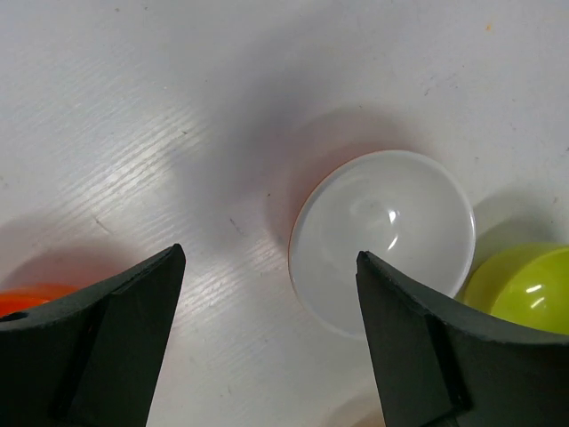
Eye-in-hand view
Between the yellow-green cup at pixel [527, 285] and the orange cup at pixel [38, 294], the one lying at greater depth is the yellow-green cup.
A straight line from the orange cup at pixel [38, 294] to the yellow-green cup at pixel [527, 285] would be 33.9 cm long.
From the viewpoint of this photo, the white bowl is 25.5 cm away.
